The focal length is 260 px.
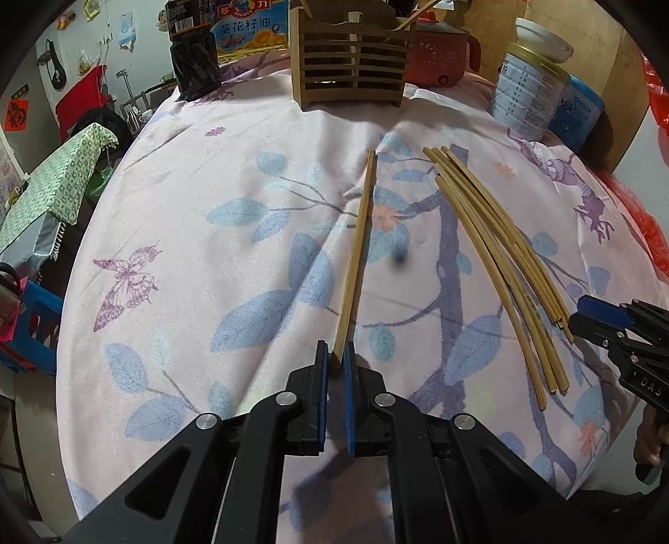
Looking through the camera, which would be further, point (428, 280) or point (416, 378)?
point (428, 280)

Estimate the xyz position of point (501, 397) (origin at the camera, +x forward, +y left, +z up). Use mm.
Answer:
(119, -98, -66)

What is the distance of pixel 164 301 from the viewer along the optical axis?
136mm

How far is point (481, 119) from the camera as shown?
1.000 ft

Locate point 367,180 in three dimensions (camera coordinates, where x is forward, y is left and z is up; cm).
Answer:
(19.6, -2.6, 8.5)

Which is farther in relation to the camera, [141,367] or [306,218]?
[306,218]

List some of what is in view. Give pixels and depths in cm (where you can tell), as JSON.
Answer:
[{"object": "oil box", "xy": [250, 25]}, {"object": "dark bottle", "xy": [194, 55]}, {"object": "slatted wooden utensil holder", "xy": [349, 70], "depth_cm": 23.2}, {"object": "single wooden chopstick", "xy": [356, 250], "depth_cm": 16.0}]

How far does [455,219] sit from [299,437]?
18.5cm

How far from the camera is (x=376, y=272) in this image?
0.15 m

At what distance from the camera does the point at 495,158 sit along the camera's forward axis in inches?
9.66

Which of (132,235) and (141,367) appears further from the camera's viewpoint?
(132,235)

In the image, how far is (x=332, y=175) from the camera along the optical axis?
0.20 metres

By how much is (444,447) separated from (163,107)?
54.5cm

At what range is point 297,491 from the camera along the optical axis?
0.306 feet

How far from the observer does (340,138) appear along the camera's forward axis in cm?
22.8

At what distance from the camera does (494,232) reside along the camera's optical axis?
7.13 inches

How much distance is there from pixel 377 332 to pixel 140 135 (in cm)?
39.5

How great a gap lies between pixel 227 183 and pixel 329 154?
0.09 metres
